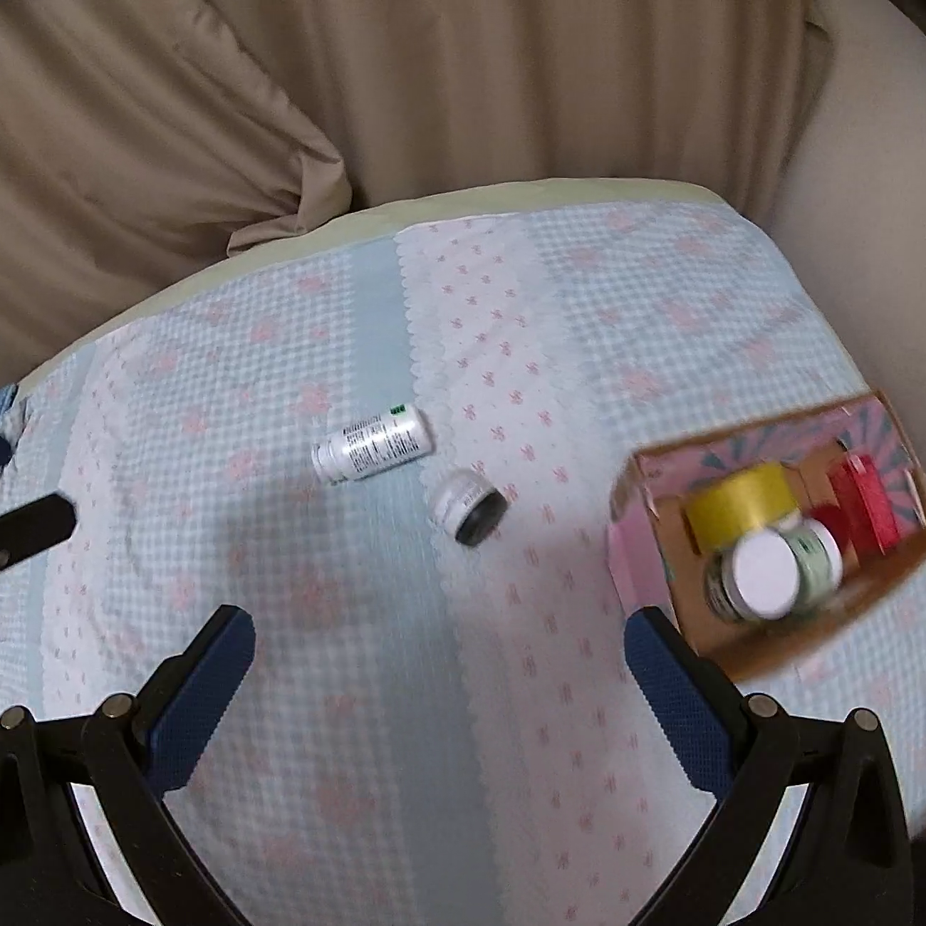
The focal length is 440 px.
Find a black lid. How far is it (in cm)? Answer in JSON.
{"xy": [481, 519], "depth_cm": 34.6}
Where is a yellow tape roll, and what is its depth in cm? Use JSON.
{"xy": [741, 499], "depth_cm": 26.6}
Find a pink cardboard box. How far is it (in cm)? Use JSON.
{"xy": [633, 549], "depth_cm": 30.3}
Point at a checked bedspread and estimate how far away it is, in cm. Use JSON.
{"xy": [580, 314], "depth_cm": 44.9}
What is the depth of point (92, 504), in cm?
46.6
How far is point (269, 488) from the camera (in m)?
0.429
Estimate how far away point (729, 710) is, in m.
0.061
